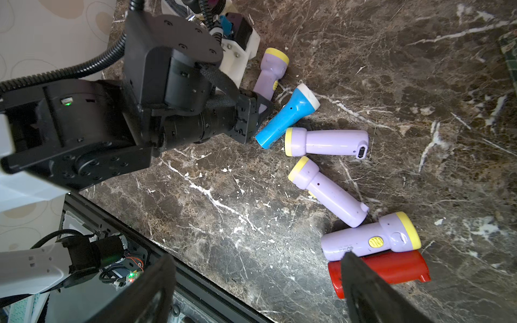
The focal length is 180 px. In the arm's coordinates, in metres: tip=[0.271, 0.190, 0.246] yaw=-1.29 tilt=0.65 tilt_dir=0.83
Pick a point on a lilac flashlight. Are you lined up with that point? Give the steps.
Lilac flashlight: at (306, 176)
Where the gripper would land, going straight down: (308, 202)
Gap right in the image ≈ 0.001 m
Gap up in the image ≈ 0.041 m
Image right, in the arm's axes = (cos(yaw), sin(yaw)) = (cos(-1.29), sin(-1.29)) = (0.277, -0.961)
Image up, in the arm's axes = (-sin(yaw), cos(yaw)) = (0.961, 0.277)
Move = gap right * image right + gap up * image up = 0.001 * (0.277, -0.961) + 0.041 * (0.961, 0.277) = (0.040, 0.010) m
Goal = tip + move = (0.271, 0.190) + (0.040, 0.010) = (0.311, 0.200) m
Distance to move = sqrt(0.040^2 + 0.010^2) = 0.041 m
Lined up (within 0.02 m)? 0.041 >= 0.02, so no
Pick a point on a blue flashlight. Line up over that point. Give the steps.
Blue flashlight: at (302, 104)
Where the gripper would land, going straight down: (308, 202)
Gap right in the image ≈ -0.002 m
Gap up in the image ≈ 0.146 m
Image right, in the arm's axes = (cos(yaw), sin(yaw)) = (cos(-1.29), sin(-1.29)) = (0.277, -0.961)
Image up, in the arm's axes = (-sin(yaw), cos(yaw)) = (0.961, 0.277)
Move = gap right * image right + gap up * image up = -0.002 * (0.277, -0.961) + 0.146 * (0.961, 0.277) = (0.140, 0.042) m
Goal = tip + move = (0.271, 0.190) + (0.140, 0.042) = (0.411, 0.232) m
Distance to move = sqrt(0.140^2 + 0.042^2) = 0.146 m
Lined up before the move (within 0.02 m)? 0.146 >= 0.02, so no
